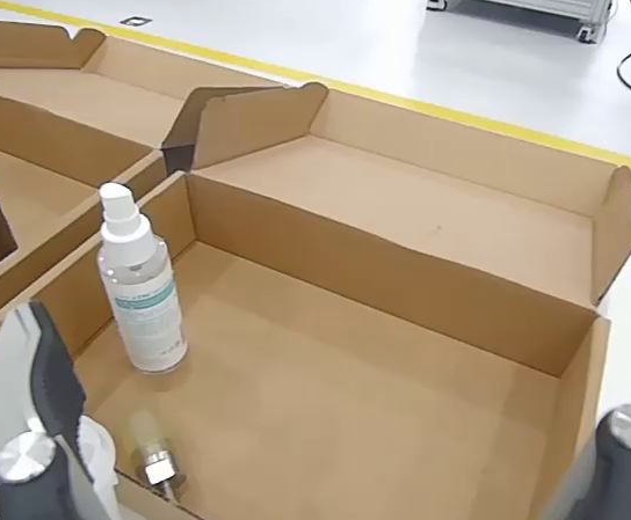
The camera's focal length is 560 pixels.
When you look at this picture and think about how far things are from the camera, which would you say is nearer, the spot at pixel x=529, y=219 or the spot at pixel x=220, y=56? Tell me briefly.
The spot at pixel x=529, y=219 is closer.
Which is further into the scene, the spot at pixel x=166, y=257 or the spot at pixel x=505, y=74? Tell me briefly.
My answer is the spot at pixel x=505, y=74.
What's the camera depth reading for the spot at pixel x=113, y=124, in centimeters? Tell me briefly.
About 50.6 cm.
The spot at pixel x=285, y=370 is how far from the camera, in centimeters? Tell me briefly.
Maybe 38.4 cm.
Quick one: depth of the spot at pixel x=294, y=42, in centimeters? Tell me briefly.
Somewhere near 223.9 cm.
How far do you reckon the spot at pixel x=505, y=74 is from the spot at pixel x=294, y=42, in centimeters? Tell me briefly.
84.6 cm
